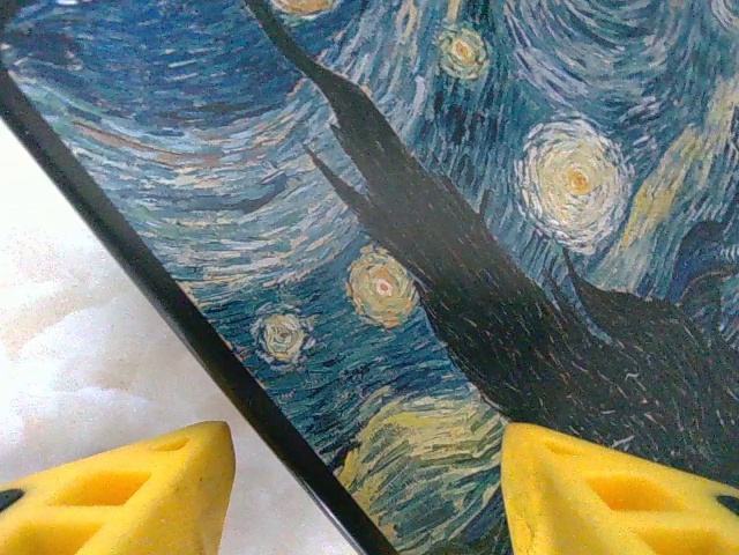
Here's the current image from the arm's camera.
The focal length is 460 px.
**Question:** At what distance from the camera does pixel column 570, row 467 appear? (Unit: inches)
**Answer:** 2.9 inches or so.

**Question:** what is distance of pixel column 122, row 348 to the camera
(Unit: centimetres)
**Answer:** I'd say 15.0 centimetres.

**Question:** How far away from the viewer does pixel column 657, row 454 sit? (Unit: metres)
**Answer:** 0.101 metres from the camera.

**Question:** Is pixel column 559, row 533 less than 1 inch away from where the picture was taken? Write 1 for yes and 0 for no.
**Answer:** 0

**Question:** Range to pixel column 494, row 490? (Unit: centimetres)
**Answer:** It's about 9.1 centimetres away.

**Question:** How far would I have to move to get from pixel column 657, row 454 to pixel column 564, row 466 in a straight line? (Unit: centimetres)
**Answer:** roughly 4.6 centimetres

